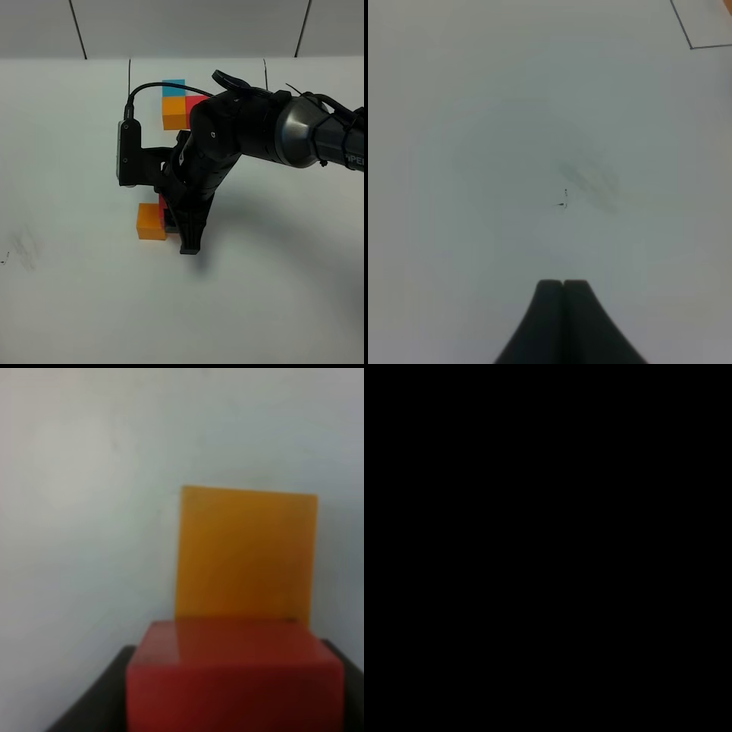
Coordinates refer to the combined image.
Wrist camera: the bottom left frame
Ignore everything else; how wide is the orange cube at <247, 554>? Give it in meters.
0.041 m

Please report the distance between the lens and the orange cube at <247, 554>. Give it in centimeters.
13.6 cm

